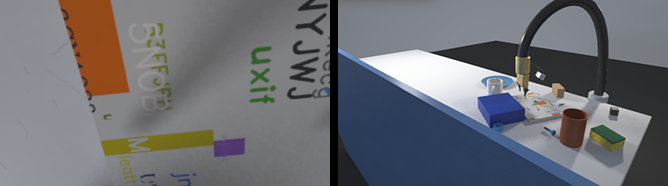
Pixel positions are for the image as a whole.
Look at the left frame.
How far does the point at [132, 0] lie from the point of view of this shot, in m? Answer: About 0.083 m.
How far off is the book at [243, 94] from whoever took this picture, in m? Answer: About 0.098 m.
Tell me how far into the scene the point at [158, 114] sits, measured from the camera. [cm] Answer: About 10.2 cm.
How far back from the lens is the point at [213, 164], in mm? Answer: About 114 mm.
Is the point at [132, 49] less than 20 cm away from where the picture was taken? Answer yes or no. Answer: Yes.
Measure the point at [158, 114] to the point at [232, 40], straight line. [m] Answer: About 0.039 m.
